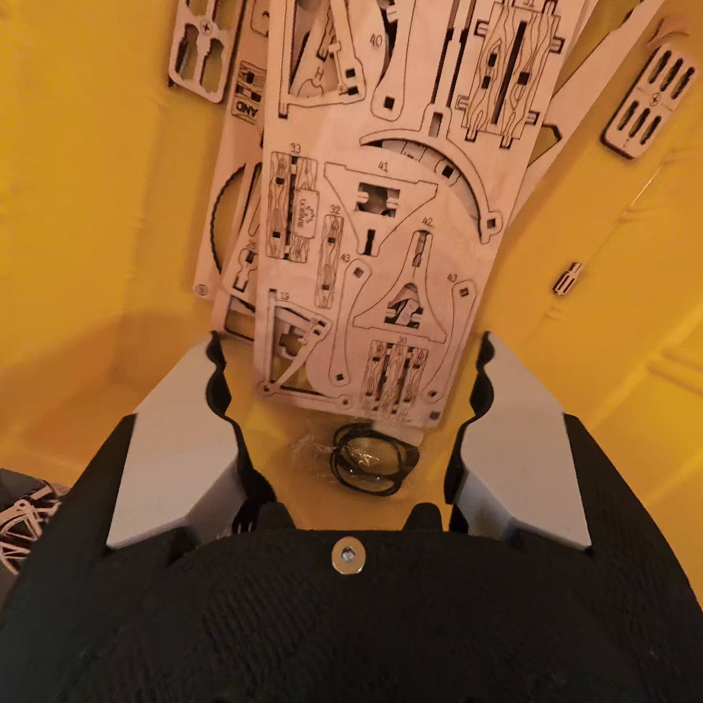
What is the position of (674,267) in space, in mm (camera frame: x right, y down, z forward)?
(110, -29, 101)

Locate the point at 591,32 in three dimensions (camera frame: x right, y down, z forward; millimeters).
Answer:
(81, -107, 99)

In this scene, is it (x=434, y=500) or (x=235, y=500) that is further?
(x=434, y=500)

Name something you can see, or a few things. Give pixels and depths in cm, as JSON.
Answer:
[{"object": "yellow bin", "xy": [95, 190], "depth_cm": 10.2}]

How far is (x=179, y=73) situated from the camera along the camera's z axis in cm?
10.4

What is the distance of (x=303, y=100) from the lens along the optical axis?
0.317 feet

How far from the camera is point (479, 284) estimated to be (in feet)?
0.39

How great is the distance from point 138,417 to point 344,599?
0.237 ft

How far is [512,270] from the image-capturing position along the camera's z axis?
133 mm

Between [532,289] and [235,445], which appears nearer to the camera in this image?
[235,445]

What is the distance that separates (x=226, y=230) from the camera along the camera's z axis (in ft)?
0.42

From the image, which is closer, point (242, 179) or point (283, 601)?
point (283, 601)

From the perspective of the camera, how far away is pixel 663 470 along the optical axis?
84mm

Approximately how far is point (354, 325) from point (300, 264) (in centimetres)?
3.4

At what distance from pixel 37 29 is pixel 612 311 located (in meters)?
0.19

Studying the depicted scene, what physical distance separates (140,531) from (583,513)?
8.8cm

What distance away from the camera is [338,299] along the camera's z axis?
0.406 feet

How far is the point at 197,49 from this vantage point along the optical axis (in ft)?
0.33
